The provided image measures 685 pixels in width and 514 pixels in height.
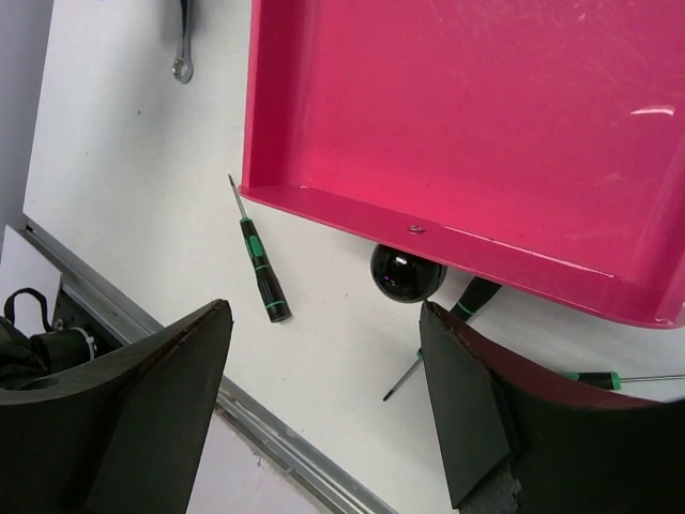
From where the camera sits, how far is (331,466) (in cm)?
34.5

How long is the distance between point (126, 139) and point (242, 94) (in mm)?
191

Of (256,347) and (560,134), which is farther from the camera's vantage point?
(256,347)

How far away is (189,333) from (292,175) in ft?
0.39

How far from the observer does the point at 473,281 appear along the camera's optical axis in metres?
0.27

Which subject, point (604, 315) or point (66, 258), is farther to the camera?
point (66, 258)

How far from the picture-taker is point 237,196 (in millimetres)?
392

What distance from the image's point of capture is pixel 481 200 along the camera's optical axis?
167mm

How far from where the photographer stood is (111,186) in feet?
1.66

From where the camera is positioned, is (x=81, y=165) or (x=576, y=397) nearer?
(x=576, y=397)

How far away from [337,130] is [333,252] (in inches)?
6.01

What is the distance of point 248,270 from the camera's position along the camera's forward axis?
1.270 ft

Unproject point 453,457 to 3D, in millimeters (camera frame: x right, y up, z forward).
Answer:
(28, -50, 107)

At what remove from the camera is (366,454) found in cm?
32.7

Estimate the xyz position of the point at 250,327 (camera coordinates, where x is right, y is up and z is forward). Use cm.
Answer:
(-8.5, -5.9, 38.9)

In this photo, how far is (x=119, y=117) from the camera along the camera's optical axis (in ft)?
1.62

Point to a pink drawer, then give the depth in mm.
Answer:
(482, 118), 159 mm

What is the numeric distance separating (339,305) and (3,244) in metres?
0.64
